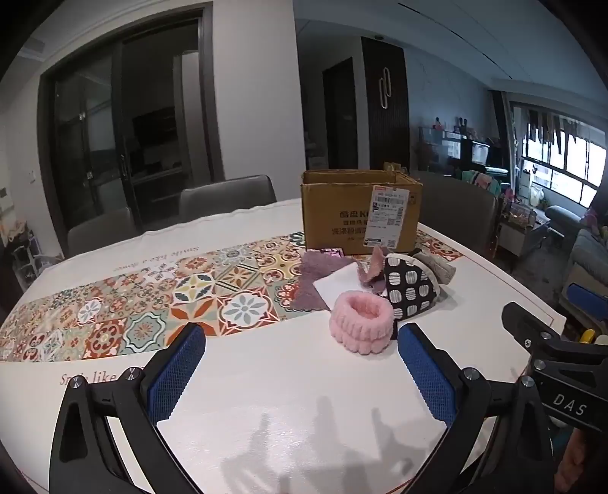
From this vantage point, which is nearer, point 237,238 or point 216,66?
point 237,238

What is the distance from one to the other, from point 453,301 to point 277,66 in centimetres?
169.5

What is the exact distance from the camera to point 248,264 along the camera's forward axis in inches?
18.52

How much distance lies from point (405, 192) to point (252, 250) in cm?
34.7

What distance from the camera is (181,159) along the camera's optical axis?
4.977 ft

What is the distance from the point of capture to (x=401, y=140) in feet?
8.340

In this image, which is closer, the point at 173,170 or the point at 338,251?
the point at 338,251

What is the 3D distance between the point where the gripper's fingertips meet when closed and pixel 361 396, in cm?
15.5

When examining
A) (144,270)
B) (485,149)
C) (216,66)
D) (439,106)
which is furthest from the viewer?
(485,149)

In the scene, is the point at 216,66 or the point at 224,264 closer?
the point at 224,264

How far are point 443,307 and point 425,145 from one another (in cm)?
308.5

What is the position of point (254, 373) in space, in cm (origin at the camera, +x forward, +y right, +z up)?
(25.0, -5.5, -13.6)

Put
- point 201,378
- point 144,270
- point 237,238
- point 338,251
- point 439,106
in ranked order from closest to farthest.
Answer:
point 201,378, point 338,251, point 144,270, point 237,238, point 439,106

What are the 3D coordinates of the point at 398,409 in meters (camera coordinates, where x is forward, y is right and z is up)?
(0.192, 0.101, -0.158)

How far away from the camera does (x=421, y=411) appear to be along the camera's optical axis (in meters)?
0.184

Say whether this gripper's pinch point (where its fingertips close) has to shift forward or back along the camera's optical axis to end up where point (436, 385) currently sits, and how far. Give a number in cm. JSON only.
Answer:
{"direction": "back", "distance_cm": 6.6}

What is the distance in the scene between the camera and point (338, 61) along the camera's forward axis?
7.842ft

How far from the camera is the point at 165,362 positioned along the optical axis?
0.234ft

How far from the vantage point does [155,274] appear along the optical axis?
461 mm

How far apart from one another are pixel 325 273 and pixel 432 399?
0.329 metres

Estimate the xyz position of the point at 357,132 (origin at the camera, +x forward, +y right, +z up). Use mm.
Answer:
(2693, 732, 1658)

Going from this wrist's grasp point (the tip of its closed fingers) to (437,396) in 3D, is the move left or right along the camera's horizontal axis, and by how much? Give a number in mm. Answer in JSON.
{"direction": "right", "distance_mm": 49}

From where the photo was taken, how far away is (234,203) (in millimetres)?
821

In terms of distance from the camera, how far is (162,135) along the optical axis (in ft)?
8.902

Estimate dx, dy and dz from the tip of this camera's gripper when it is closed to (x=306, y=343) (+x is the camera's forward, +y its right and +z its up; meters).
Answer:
(0.158, 0.008, -0.074)

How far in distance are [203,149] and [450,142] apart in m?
3.345

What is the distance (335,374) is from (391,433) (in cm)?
9.7
